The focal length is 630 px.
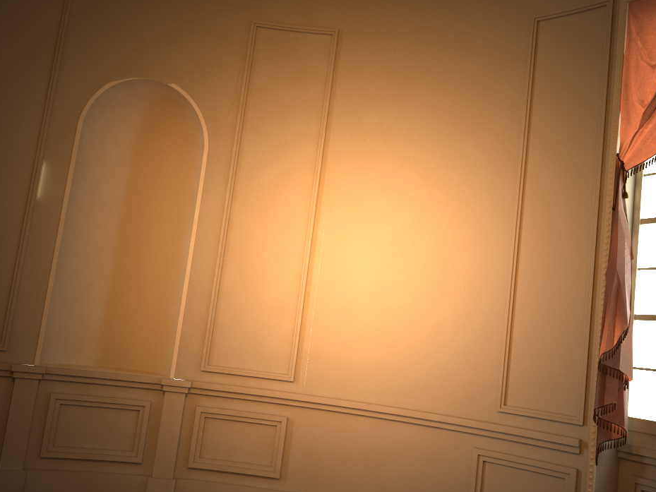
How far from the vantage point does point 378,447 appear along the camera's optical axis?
175 inches

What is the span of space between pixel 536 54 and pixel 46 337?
408 cm

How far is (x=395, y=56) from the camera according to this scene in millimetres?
4973

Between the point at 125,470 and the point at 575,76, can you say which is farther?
the point at 125,470

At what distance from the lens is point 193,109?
506 centimetres

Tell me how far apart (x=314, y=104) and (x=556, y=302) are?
2.42 meters

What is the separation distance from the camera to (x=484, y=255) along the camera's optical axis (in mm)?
4379

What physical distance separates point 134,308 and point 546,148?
11.2 feet

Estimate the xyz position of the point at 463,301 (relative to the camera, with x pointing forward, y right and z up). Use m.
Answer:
(4.39, 0.96, -0.39)

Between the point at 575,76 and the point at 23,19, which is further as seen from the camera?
the point at 23,19

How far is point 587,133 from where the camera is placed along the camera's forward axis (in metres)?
4.11

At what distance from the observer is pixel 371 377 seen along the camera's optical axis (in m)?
4.56

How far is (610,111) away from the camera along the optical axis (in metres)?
4.03

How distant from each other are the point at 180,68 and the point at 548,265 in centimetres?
317

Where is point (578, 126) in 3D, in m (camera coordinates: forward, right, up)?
(4.16, 1.68, 0.80)

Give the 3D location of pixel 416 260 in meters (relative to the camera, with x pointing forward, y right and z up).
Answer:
(4.60, 0.65, -0.10)

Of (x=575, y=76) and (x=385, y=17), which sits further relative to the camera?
(x=385, y=17)

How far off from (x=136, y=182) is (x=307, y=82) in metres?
1.64

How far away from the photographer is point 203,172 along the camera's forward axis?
4.95 metres

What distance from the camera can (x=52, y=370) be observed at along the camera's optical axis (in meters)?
4.48

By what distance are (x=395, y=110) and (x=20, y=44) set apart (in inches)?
109

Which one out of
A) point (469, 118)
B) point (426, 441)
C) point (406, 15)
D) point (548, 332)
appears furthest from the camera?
point (406, 15)

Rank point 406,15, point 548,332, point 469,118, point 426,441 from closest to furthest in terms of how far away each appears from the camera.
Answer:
point 548,332
point 426,441
point 469,118
point 406,15
